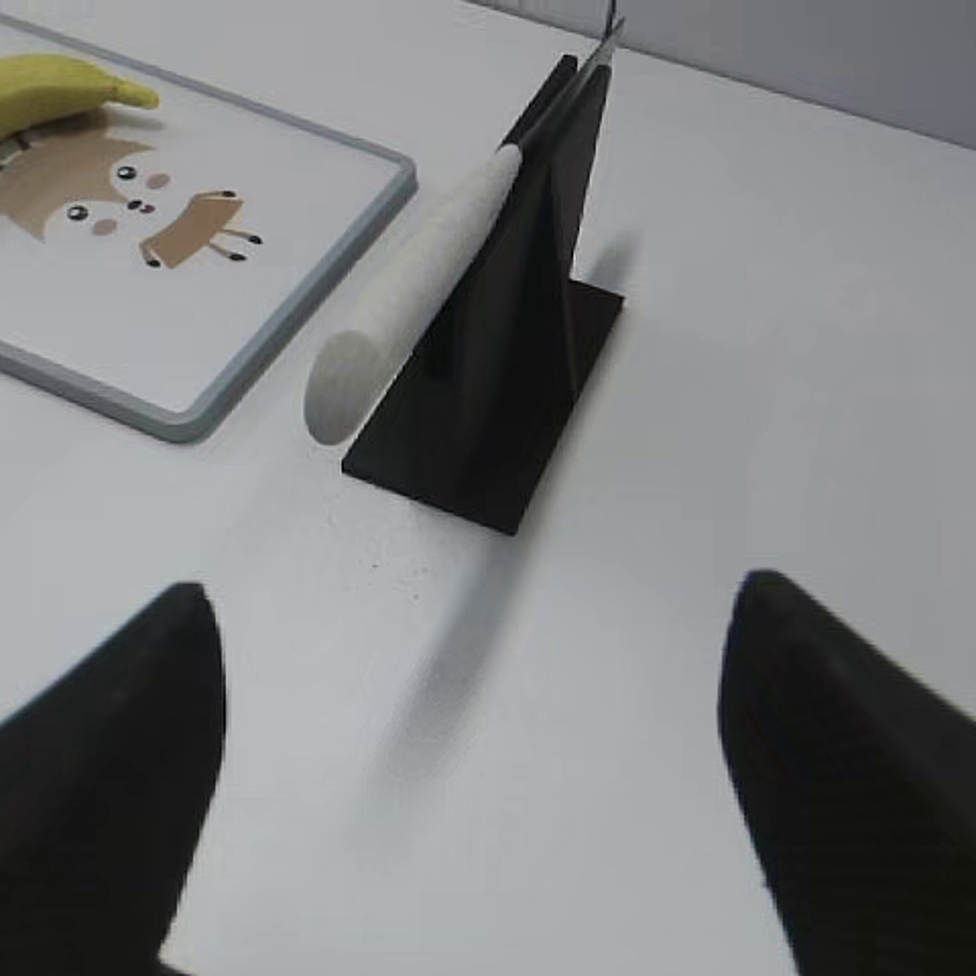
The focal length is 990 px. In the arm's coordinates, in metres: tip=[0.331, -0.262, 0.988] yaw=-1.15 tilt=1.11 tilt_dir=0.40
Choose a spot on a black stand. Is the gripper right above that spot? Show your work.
Black stand: pixel (497, 367)
Where the gripper would land: below the image
Gap right in the image ≈ 0.019 m
Gap up in the image ≈ 0.218 m
Image right, in the arm's axes = (cos(yaw), sin(yaw)) = (cos(-1.15), sin(-1.15)) = (0.408, -0.913)
Image up, in the arm's axes = (-sin(yaw), cos(yaw)) = (0.913, 0.408)
Move = gap right × image right + gap up × image up = 0.019 × (0.408, -0.913) + 0.218 × (0.913, 0.408) = (0.207, 0.072) m
Goal = tip + move = (0.331, -0.262) + (0.207, 0.072) = (0.538, -0.190) m
Length of the move = √(0.207² + 0.072²) = 0.219 m
Lined up (within 0.02 m)? 0.219 ≥ 0.02, so no
